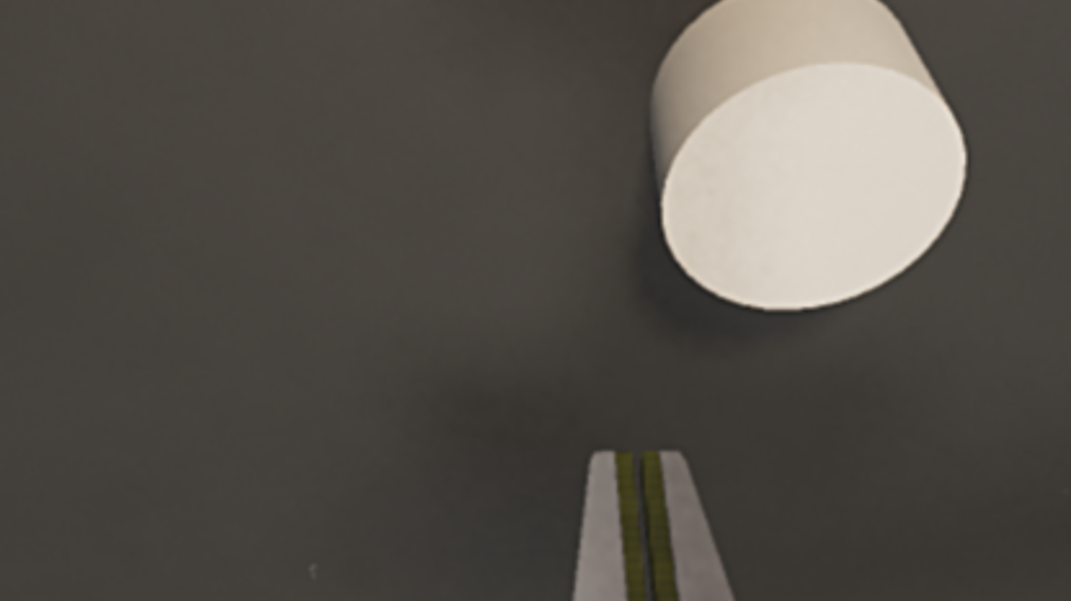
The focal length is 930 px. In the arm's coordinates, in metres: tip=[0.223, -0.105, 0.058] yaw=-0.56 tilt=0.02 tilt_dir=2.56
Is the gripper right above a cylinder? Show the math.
Cylinder: pixel (801, 145)
Where the gripper would land: (602, 32)
Error right in the picture ≈ 0.034 m
Error up in the picture ≈ -0.005 m
Picture right, in the arm's axes = (cos(yaw), sin(yaw)) = (cos(-0.56), sin(-0.56)) = (0.847, -0.531)
Picture up, in the arm's axes = (-sin(yaw), cos(yaw)) = (0.531, 0.847)
Move = error right * picture right + error up * picture up = 0.034 * (0.847, -0.531) + (-0.005) * (0.531, 0.847) = (0.026, -0.022) m
Goal = tip + move = (0.223, -0.105) + (0.026, -0.022) = (0.249, -0.127) m
Length of the move = sqrt(0.026^2 + (-0.022)^2) = 0.034 m
Lined up (within 0.02 m)? 0.034 >= 0.02, so no
